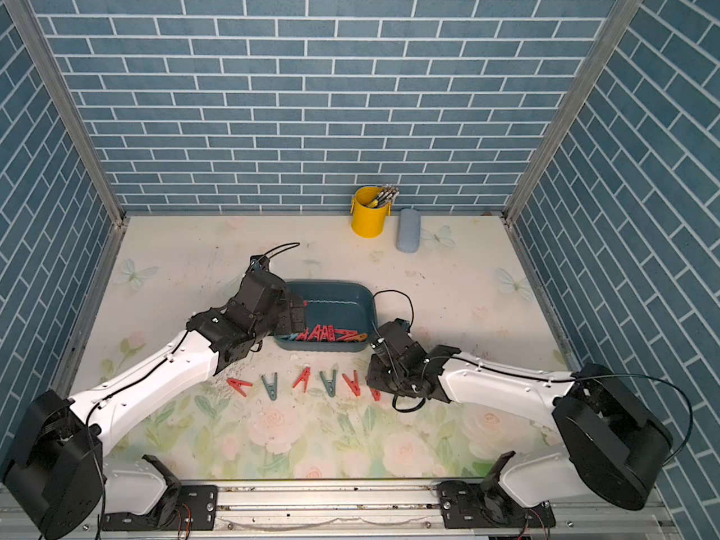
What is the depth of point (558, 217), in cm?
105.8
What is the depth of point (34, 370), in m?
0.88
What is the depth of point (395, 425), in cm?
85.4
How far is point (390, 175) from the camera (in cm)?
116.1
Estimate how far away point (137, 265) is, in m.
1.11
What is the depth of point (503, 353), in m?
0.96
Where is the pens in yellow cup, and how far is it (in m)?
(385, 196), 1.049 m
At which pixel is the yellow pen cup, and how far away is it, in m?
(368, 220), 1.148 m
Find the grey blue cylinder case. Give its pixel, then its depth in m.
(408, 233), 1.164 m
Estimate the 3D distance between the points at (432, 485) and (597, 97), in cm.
90.0
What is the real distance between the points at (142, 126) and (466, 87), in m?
0.79
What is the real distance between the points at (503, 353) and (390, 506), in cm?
42.9
